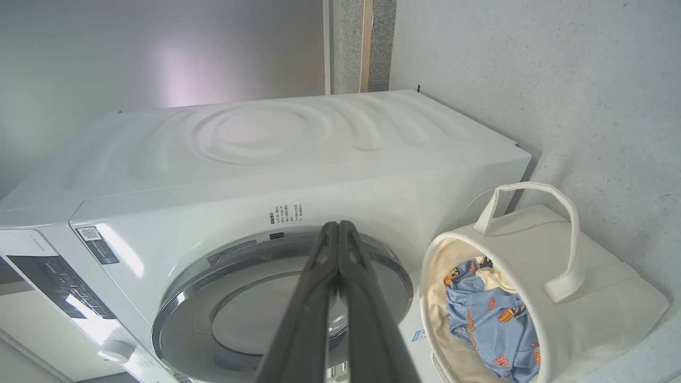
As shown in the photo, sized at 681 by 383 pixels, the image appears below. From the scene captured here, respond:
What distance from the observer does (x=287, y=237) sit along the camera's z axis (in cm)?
39.2

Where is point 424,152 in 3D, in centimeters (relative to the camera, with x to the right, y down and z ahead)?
(14.8, -6.6, 45.3)

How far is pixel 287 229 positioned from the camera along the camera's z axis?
388mm

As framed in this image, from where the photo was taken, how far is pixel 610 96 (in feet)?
1.211

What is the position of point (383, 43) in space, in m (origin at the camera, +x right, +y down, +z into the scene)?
(0.163, -0.541, 0.955)

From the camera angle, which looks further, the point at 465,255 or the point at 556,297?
the point at 465,255

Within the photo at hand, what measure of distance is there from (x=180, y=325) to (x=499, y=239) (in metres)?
0.501

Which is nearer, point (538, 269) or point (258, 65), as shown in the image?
point (538, 269)

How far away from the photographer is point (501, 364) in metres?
0.364

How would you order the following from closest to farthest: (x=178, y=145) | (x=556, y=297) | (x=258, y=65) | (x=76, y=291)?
(x=556, y=297) < (x=76, y=291) < (x=178, y=145) < (x=258, y=65)

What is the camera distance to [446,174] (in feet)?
1.304

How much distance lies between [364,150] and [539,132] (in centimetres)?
34.5

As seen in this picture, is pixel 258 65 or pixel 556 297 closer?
pixel 556 297

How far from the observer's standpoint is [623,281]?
12.90 inches

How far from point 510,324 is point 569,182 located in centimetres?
27.4

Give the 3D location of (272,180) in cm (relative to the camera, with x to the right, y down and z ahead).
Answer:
(-10.1, -1.6, 39.5)

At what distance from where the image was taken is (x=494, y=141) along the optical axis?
501 mm

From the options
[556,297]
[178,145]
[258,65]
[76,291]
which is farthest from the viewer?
[258,65]

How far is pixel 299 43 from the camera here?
1.064 meters

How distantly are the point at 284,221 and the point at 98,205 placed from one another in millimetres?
252

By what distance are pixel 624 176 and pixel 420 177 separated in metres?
0.297

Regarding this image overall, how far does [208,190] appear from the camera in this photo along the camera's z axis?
37.1cm

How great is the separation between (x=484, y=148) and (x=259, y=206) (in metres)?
0.402
